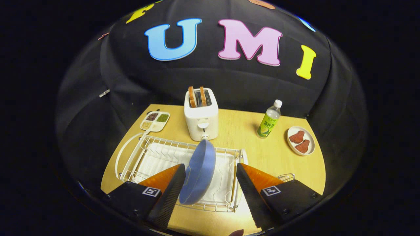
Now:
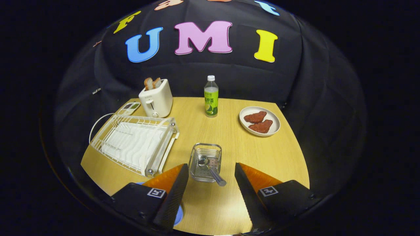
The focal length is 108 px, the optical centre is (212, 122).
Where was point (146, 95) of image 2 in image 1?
[200, 117]
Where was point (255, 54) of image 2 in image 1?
[297, 70]
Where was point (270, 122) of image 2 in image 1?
[308, 141]
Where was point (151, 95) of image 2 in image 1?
[207, 117]
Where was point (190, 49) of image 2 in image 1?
[238, 54]
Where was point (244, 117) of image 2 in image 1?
[290, 138]
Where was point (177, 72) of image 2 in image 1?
[216, 80]
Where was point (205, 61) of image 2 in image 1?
[251, 72]
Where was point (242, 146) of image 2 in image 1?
[292, 167]
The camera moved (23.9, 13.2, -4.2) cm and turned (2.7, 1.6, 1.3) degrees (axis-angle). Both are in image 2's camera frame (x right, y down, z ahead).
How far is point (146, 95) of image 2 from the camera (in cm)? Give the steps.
Same point in image 1: (200, 117)
Lens distortion: too large to triangulate
Depth by eye ≈ 39.8 cm
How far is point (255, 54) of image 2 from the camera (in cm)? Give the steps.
Same point in image 1: (297, 70)
Lens distortion: too large to triangulate
Depth by eye ≈ 51.3 cm
